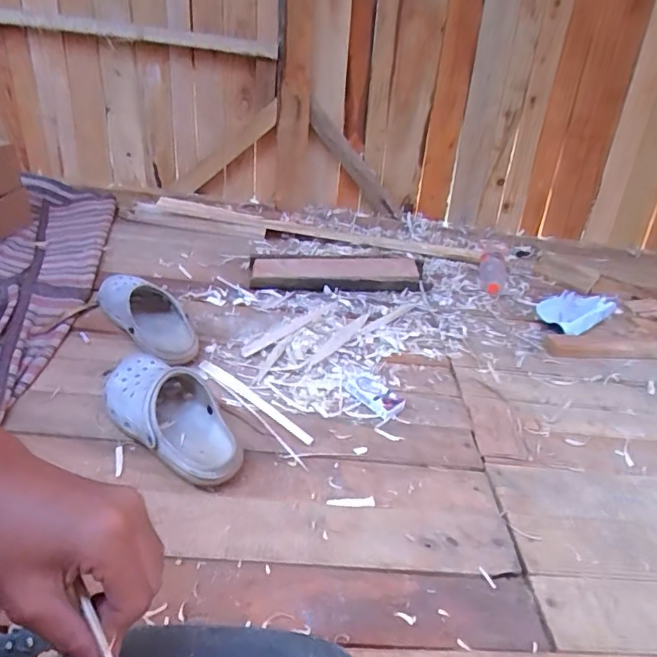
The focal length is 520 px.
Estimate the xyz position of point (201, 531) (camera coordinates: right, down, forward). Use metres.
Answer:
(-0.154, 0.246, 0.633)

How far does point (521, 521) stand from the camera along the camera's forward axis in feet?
2.329

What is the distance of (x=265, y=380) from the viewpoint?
895 mm

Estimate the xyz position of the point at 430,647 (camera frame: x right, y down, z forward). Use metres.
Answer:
(0.110, 0.343, 0.561)

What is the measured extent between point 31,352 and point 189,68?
853 mm

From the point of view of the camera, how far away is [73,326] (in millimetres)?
945

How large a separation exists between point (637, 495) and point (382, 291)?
2.091ft

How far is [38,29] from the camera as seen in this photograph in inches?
50.49

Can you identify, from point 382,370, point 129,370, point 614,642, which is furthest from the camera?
point 382,370

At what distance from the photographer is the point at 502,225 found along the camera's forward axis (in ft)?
5.505

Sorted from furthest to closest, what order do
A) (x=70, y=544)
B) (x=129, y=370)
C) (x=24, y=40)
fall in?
(x=24, y=40) → (x=129, y=370) → (x=70, y=544)

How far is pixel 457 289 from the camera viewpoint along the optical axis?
50.71 inches

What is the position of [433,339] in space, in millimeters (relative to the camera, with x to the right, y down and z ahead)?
(217, 23, 1079)

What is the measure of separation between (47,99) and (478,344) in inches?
49.24

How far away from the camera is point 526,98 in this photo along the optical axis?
4.779ft

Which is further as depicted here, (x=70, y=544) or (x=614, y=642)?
(x=614, y=642)

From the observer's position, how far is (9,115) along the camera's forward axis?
1.369 meters

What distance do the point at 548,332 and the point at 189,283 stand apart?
79.5 centimetres

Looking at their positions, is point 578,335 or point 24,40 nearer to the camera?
point 578,335

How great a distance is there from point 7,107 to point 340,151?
34.58 inches

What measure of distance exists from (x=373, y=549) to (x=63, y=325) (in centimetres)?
66.5

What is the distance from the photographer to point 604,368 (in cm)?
106.8
